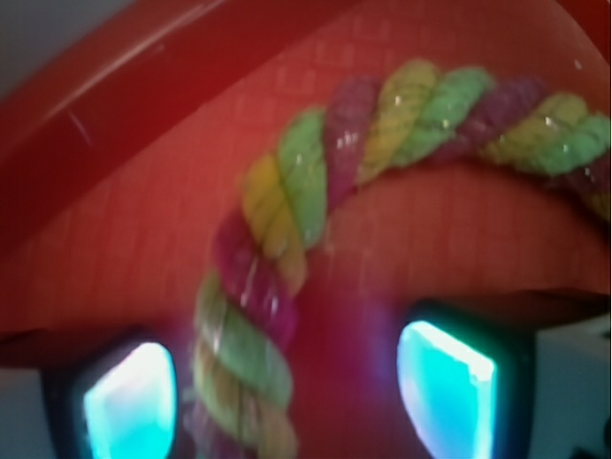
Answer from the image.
> Find the distance between the spot at pixel 309,33 and the camera. Measure in meters. Reply in plain English.
Seen from the camera, the spot at pixel 309,33 lies at a depth of 0.069 m.
> Checking: how far is the spot at pixel 328,295 from my camera right now? Measure in meters. Reply in plain English.
Along the camera's viewing axis, the spot at pixel 328,295 is 0.064 m out.
> Please give distance of the spot at pixel 214,230 from the spot at pixel 548,34. Measure in meters. Reply in plain English.
The actual distance between the spot at pixel 214,230 and the spot at pixel 548,34 is close to 0.095 m.
